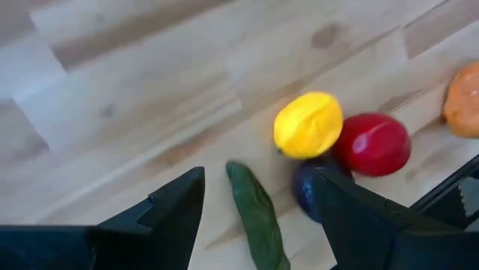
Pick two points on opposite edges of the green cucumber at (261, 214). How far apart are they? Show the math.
True span ≈ 3.1 cm
Edges: (242, 220), (274, 211)
Span in the image = √((274 − 242)² + (220 − 211)²) = 33 px
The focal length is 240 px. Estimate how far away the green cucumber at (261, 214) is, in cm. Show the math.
Distance = focal length × true span ÷ span in the image = 240 × 3.1 ÷ 33 = 22.5 cm
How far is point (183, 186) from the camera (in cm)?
8.4
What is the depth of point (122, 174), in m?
0.203
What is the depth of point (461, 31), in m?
0.299
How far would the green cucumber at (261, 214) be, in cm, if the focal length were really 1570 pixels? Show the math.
Distance = focal length × true span ÷ span in the image = 1570 × 3.1 ÷ 33 = 147.5 cm
